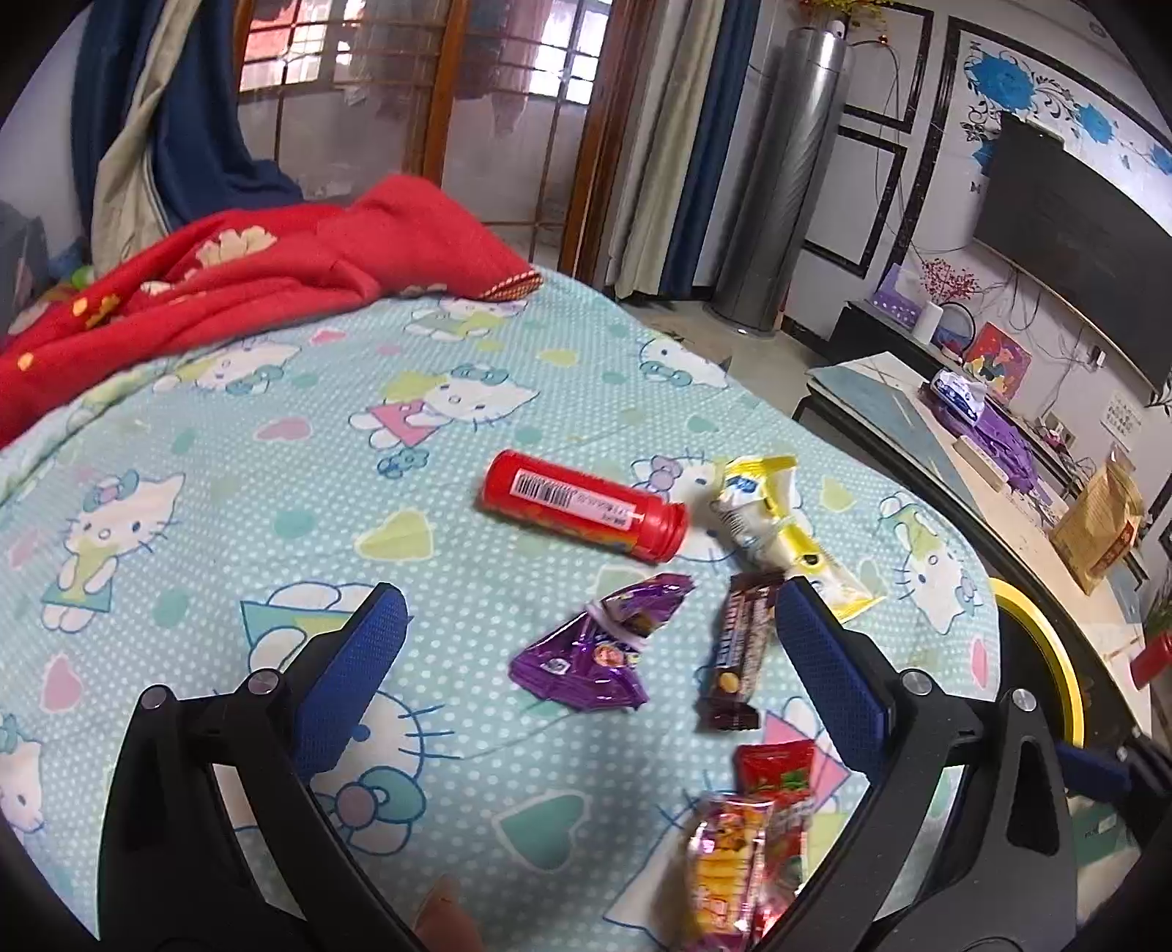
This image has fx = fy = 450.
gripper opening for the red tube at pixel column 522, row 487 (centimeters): 2.9
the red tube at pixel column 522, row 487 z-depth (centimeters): 20.4
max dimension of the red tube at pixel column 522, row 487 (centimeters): 9.6
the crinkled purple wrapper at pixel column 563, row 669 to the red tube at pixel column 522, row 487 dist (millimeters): 86
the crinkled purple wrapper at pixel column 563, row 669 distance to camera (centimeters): 15.1
